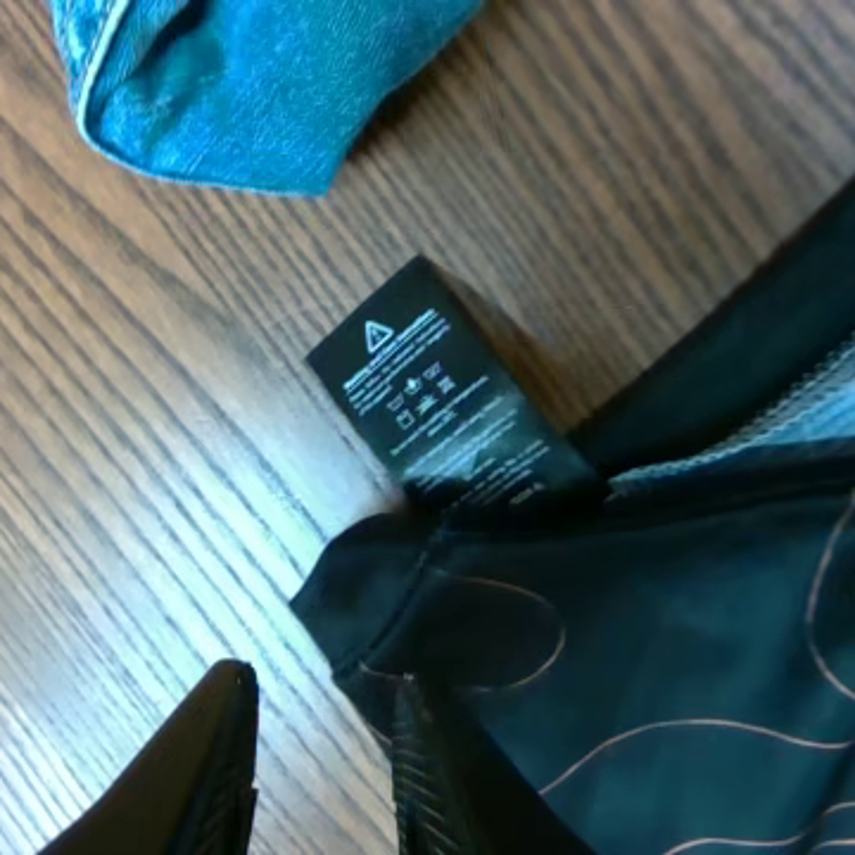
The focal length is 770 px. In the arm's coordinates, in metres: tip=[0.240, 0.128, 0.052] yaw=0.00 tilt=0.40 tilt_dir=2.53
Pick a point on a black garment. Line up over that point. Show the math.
Black garment: at (758, 649)
Spot straight below the gripper: (401, 579)
Error right in the image ≈ 0.058 m
Error up in the image ≈ -0.008 m
Image right, in the arm's axes = (cos(yaw), sin(yaw)) = (cos(0.00), sin(0.00)) = (1.000, 0.000)
Image up, in the arm's axes = (-sin(yaw), cos(yaw)) = (0.000, 1.000)
Move = error right × image right + error up × image up = 0.058 × (1.000, 0.000) + (-0.008) × (0.000, 1.000) = (0.058, -0.008) m
New position = tip + move = (0.240, 0.128) + (0.058, -0.008) = (0.298, 0.120) m
Length of the move = √(0.058² + (-0.008)²) = 0.059 m
Already lined up (within 0.02 m)? 0.059 ≥ 0.02, so no
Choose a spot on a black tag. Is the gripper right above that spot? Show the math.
Black tag: at (431, 400)
Spot straight below the gripper: (401, 579)
Error right in the image ≈ 0.001 m
Error up in the image ≈ 0.028 m
Image right, in the arm's axes = (cos(yaw), sin(yaw)) = (cos(0.00), sin(0.00)) = (1.000, 0.000)
Image up, in the arm's axes = (-sin(yaw), cos(yaw)) = (0.000, 1.000)
Move = error right × image right + error up × image up = 0.001 × (1.000, 0.000) + 0.028 × (0.000, 1.000) = (0.001, 0.028) m
New position = tip + move = (0.240, 0.128) + (0.001, 0.028) = (0.241, 0.156) m
Length of the move = √(0.001² + 0.028²) = 0.028 m
Lined up (within 0.02 m)? 0.028 ≥ 0.02, so no
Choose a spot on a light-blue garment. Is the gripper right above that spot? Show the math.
Light-blue garment: at (229, 91)
Spot straight below the gripper: (401, 579)
Error right in the image ≈ -0.028 m
Error up in the image ≈ 0.078 m
Image right, in the arm's axes = (cos(yaw), sin(yaw)) = (cos(0.00), sin(0.00)) = (1.000, 0.000)
Image up, in the arm's axes = (-sin(yaw), cos(yaw)) = (0.000, 1.000)
Move = error right × image right + error up × image up = -0.028 × (1.000, 0.000) + 0.078 × (0.000, 1.000) = (-0.028, 0.078) m
New position = tip + move = (0.240, 0.128) + (-0.028, 0.078) = (0.212, 0.206) m
Length of the move = √((-0.028)² + 0.078²) = 0.083 m
Lined up (within 0.02 m)? 0.083 ≥ 0.02, so no
